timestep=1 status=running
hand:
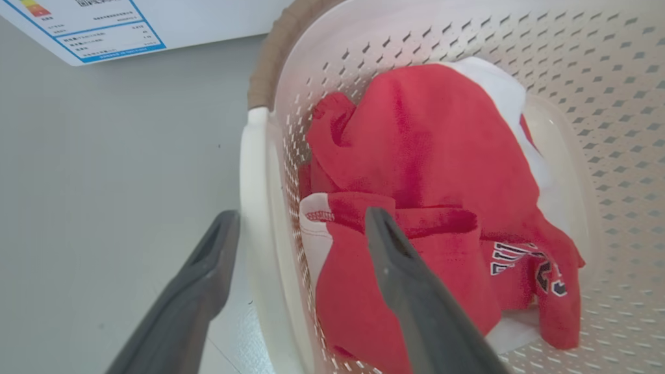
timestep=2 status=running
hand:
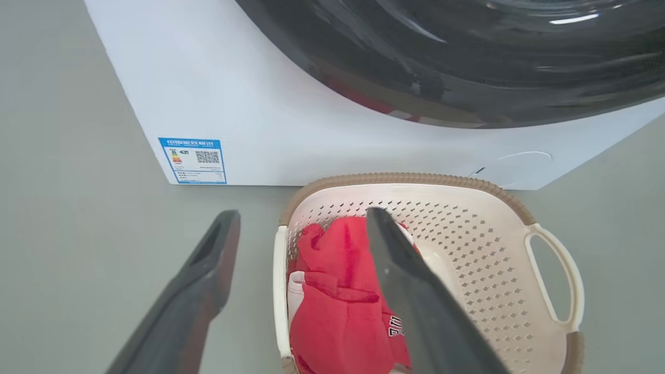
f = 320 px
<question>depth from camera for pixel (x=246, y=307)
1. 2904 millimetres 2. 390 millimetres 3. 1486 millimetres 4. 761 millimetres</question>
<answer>2</answer>
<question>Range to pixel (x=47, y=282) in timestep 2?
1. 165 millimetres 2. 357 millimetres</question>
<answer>2</answer>
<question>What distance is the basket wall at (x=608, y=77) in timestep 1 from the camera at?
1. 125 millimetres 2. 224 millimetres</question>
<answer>2</answer>
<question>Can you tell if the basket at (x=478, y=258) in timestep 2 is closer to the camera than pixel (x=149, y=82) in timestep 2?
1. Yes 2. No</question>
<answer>2</answer>
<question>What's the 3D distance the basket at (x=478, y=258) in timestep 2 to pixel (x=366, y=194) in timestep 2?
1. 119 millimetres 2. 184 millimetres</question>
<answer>2</answer>
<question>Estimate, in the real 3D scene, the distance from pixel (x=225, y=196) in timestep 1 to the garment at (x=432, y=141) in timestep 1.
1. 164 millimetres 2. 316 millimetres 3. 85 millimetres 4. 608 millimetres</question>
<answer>1</answer>
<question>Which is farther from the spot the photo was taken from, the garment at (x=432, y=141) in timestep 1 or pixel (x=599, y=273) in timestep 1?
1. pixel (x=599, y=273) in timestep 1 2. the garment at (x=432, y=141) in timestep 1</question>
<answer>1</answer>
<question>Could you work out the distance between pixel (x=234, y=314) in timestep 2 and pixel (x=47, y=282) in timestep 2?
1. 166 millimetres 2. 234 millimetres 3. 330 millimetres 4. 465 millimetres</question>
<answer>2</answer>
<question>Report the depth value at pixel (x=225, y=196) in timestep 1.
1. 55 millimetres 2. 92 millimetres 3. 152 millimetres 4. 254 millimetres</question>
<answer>4</answer>
